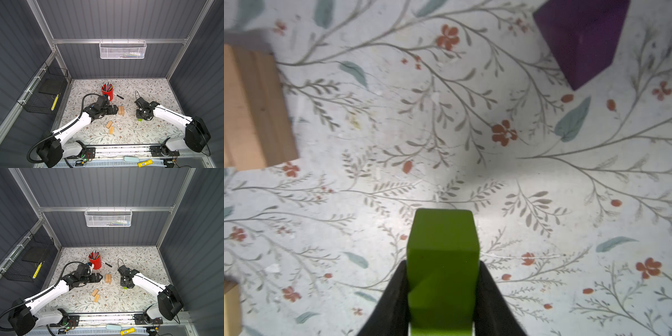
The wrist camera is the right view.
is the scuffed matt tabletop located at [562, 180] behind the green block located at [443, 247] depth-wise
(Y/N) Y
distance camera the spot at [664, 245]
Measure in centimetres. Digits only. 15.8
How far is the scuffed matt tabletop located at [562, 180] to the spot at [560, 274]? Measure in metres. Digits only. 0.080
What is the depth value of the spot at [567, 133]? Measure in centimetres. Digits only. 14.3
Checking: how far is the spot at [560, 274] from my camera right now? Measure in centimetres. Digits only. 16.9
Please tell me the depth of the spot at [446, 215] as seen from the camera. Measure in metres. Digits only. 0.095
